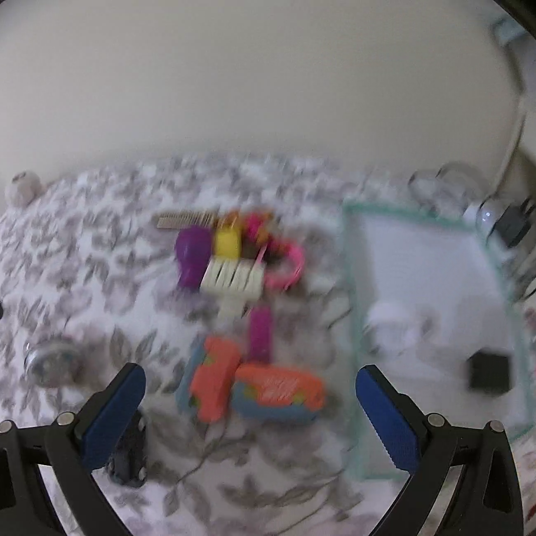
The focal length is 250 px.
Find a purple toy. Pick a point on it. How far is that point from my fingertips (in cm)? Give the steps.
Where the fingertips would meet: at (250, 360), depth ≈ 12.9 cm
Purple toy: at (193, 256), depth ≈ 23.5 cm
Ahead = object depth − fingertip depth = 23.5 − 12.9 = 10.6 cm
Right of the fingertips ≈ -5.3 cm
Down from the fingertips ≈ -6.9 cm
Distance = √(ahead² + right² + down²) = √(10.6² + (-5.3)² + (-6.9)²) = 13.7 cm
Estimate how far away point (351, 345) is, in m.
0.22
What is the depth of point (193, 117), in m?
0.40
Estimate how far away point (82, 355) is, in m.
0.23
